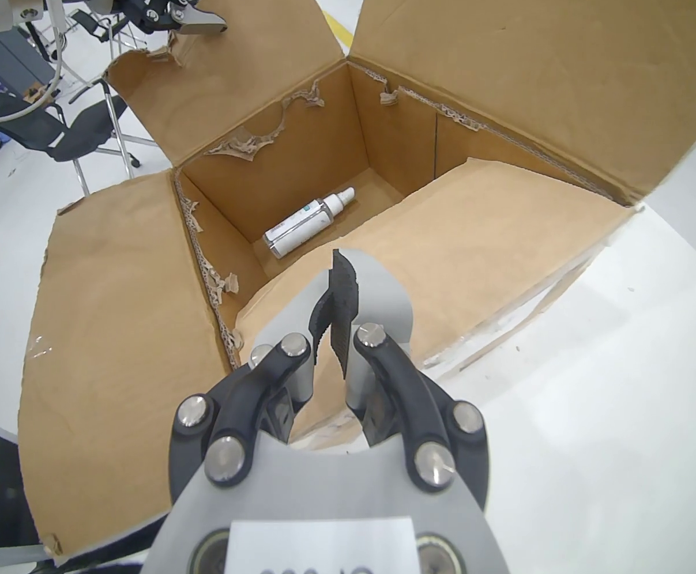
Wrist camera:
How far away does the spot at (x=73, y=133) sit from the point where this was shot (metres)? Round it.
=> 1.25 metres
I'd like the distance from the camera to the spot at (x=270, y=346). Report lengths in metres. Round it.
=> 0.09 metres
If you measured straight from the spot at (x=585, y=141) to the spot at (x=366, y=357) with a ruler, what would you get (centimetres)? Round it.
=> 19 centimetres
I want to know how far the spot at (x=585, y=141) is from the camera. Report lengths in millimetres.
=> 155 millimetres
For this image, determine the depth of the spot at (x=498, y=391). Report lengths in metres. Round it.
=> 0.26 metres
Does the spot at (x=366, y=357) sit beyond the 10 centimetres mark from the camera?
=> No
